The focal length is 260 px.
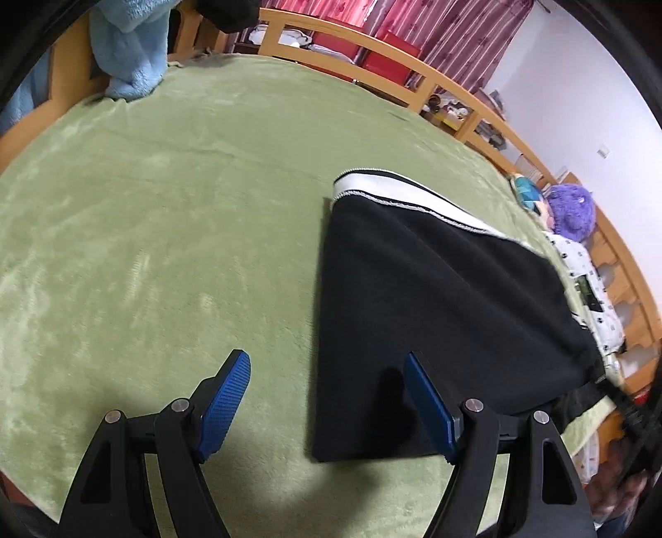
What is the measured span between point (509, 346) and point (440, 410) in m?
0.14

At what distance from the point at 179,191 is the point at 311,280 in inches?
5.54

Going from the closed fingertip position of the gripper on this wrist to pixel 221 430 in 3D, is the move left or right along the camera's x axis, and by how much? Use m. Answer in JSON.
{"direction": "left", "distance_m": 0.037}

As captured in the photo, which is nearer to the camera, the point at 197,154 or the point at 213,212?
the point at 213,212

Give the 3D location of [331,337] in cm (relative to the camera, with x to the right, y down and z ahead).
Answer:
(0.1, 2.8, 14.3)

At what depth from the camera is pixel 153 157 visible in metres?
0.19

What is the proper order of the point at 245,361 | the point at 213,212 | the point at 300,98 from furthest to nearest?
the point at 300,98, the point at 213,212, the point at 245,361

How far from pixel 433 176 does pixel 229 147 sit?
15.55 inches

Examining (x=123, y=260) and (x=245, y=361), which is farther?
(x=123, y=260)

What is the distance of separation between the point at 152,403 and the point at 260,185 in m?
0.20

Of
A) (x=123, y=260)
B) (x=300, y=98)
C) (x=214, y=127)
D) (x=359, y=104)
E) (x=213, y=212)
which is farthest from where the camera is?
(x=359, y=104)

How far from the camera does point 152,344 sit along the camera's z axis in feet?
0.37

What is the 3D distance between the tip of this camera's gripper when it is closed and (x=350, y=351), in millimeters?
13

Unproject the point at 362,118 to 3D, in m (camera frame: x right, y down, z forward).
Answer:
(0.081, -0.418, 0.524)

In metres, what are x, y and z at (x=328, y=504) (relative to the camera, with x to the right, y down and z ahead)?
(0.000, 0.113, 0.098)

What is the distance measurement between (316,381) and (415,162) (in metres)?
0.49

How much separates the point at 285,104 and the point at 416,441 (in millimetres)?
554

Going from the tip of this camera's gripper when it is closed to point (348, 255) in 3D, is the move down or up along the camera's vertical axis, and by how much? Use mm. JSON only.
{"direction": "up", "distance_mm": 56}

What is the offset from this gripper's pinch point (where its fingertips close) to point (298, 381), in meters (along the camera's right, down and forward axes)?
(-0.017, 0.017, 0.004)

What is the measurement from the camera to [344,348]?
137mm

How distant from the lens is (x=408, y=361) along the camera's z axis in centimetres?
10.7

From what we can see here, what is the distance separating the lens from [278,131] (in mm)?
314

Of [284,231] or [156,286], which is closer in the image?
[156,286]

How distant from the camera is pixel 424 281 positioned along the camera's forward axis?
0.546ft

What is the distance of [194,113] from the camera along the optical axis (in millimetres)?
275

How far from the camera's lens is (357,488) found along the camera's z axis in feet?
0.35

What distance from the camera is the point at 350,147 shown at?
0.37 meters
